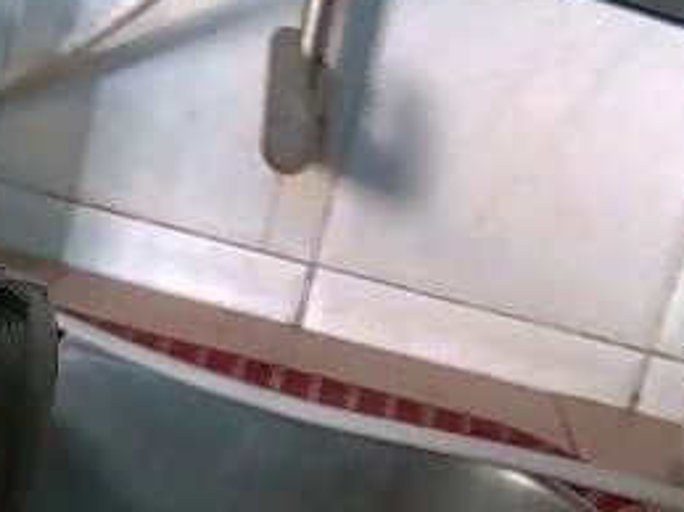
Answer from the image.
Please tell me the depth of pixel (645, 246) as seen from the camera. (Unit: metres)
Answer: approx. 0.574 m
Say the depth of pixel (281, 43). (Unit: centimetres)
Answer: approx. 48.9 cm
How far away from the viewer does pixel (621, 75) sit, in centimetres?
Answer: approx. 55.3 cm
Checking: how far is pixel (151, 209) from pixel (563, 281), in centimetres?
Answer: approx. 22.9 cm
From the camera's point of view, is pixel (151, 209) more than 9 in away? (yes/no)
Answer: yes
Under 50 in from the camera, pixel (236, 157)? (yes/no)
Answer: yes
